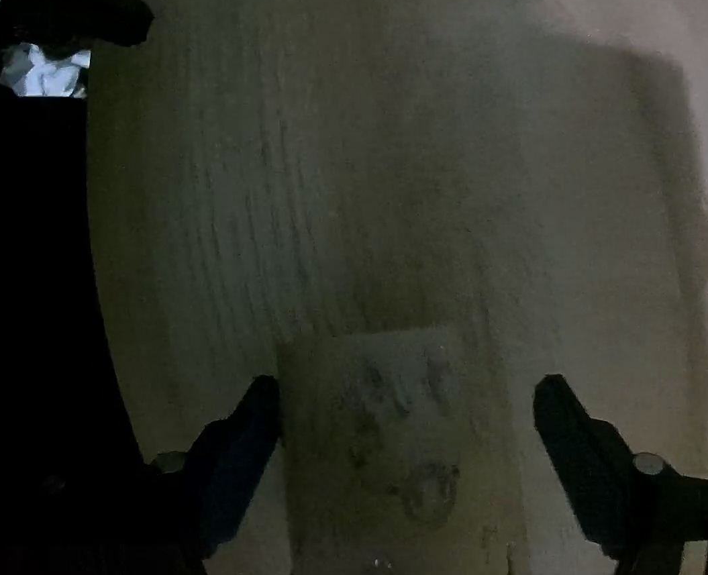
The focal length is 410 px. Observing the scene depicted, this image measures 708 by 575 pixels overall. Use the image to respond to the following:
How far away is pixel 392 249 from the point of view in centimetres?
13.1

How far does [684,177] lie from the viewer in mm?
134

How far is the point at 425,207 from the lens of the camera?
0.131m

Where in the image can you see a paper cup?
(395, 468)

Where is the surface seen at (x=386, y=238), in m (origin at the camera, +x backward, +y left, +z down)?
(-0.131, -0.010, -0.016)

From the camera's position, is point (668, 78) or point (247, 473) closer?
point (247, 473)

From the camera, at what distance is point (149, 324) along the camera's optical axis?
0.424 ft

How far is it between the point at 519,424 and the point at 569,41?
0.502 ft

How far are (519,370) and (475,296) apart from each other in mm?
31

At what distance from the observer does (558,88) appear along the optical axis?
13.1cm

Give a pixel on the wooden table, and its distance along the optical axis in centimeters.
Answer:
[415,133], 13.0 centimeters

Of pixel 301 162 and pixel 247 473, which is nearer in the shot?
pixel 247 473

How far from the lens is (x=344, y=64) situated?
128 millimetres

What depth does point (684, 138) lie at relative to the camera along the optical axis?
13.4 cm

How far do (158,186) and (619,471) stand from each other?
152 mm

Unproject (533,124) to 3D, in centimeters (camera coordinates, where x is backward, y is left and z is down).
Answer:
(-13.1, -6.4, -5.9)

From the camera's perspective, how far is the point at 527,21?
12.9cm

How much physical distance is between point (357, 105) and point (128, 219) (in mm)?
87
